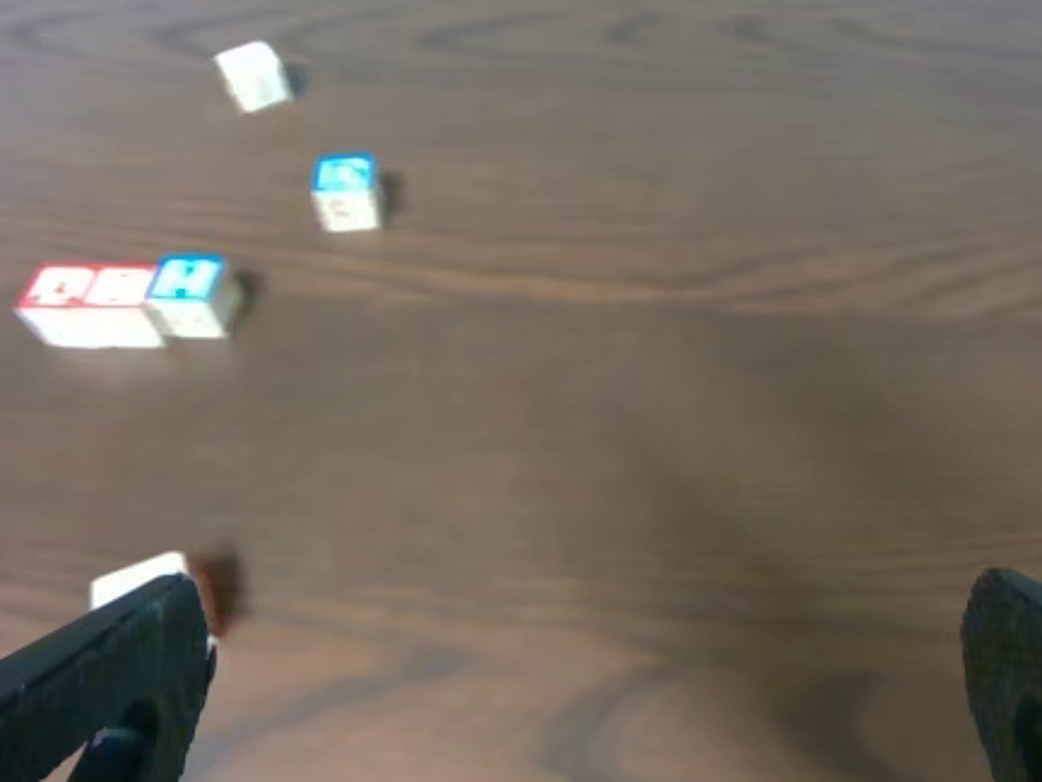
Input: To spot the block at (347, 198) near the end of an edge-to-edge sweep of the photo, should the sweep begin at the right or left edge?
Output: right
Input: If this photo were rotated a quarter turn anticlockwise, which part would the block at (347, 198) end up in, bottom or top?
Output: bottom
